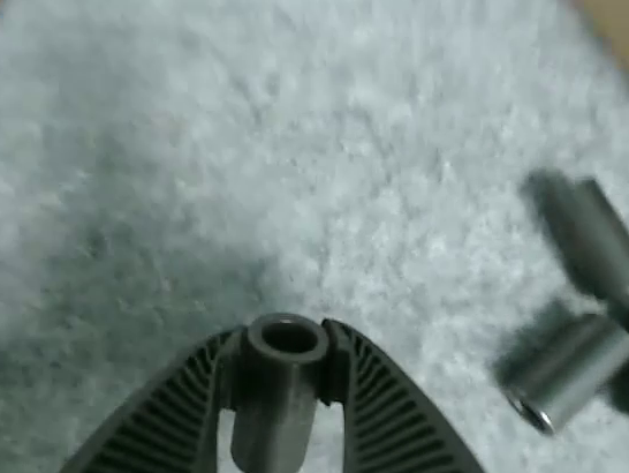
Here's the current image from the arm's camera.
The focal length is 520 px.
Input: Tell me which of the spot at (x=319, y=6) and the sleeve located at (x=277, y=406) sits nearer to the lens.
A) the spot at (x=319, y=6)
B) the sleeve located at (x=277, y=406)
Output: B) the sleeve located at (x=277, y=406)
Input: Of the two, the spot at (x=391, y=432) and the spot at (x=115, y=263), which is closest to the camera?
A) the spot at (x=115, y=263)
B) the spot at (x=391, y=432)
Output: B) the spot at (x=391, y=432)
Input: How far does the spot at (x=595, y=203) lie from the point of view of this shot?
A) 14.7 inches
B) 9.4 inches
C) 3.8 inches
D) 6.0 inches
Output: D) 6.0 inches
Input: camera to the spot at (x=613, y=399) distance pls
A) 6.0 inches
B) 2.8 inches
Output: A) 6.0 inches
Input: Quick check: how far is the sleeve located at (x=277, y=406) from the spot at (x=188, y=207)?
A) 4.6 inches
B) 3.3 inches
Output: B) 3.3 inches
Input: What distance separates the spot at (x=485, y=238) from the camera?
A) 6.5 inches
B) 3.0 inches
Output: A) 6.5 inches
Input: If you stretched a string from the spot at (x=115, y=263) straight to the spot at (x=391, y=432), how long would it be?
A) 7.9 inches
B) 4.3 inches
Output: B) 4.3 inches
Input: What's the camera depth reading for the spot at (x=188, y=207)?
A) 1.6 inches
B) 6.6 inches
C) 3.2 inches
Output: B) 6.6 inches
